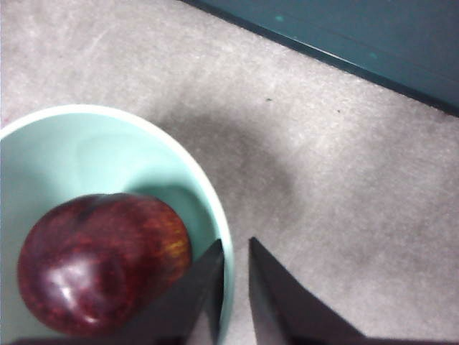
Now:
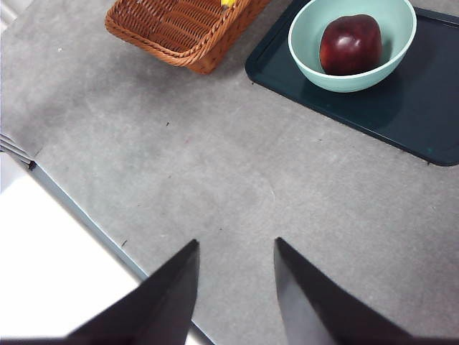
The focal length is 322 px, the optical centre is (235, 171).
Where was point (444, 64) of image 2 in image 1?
out of view
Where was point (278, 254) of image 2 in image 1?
on the gripper
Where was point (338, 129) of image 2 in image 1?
[305, 73]
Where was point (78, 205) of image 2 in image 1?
out of view
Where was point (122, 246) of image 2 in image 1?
out of view
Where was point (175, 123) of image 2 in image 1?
out of view
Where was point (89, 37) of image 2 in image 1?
out of view
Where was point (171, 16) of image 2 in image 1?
out of view
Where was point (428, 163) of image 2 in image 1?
out of view
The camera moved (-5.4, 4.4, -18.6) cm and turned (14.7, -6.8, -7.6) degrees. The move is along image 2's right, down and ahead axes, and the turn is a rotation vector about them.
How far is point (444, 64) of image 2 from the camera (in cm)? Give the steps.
Same point in image 1: out of view, so can't triangulate
Estimated depth ≈ 33.6 cm
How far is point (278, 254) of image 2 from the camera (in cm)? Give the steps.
Same point in image 1: it moves with the camera, so can't triangulate
Estimated depth ≈ 10.7 cm
